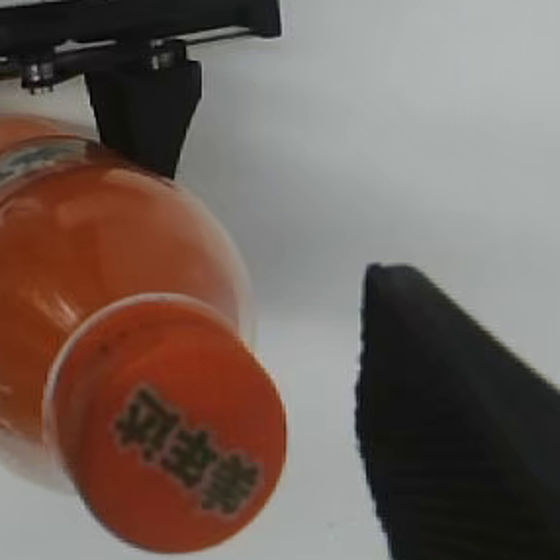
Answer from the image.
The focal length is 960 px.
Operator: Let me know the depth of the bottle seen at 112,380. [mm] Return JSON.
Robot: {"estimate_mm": 122}
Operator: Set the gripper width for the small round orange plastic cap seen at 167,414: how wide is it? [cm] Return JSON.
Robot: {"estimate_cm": 2.8}
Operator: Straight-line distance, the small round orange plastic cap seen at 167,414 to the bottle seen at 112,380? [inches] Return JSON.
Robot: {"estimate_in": 0.3}
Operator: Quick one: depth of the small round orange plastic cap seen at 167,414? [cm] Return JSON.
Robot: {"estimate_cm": 12.2}
